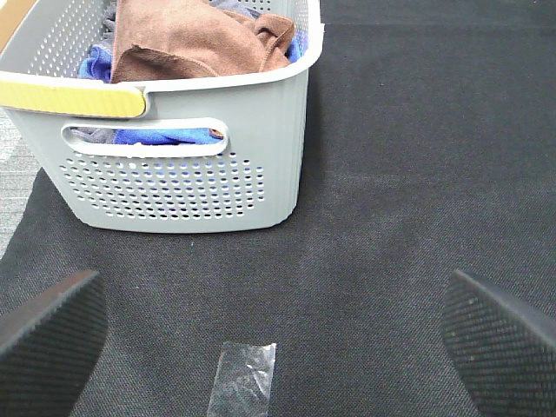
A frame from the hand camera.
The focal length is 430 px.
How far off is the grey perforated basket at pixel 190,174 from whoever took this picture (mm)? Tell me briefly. Somewhere near 352 mm.
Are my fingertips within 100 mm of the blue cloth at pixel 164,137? no
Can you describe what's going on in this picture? A light grey plastic basket with holes in its sides sits on a black cloth surface, filled with brown, blue and grey fabric. A yellow strip runs along part of its rim, and a shiny piece of what looks like clear tape is on the cloth in front. Two dark ridged gripper fingers show at the left and right edges.
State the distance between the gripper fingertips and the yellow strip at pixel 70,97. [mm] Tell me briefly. Estimated at 231 mm.
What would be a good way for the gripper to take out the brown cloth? Pinch a raised fold of the cloth and lift it slowly straight up so it doesn't drag the other fabric along.
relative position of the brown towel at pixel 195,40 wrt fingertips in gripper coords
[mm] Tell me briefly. The move is 85 mm to the left, 57 mm up and 413 mm forward.
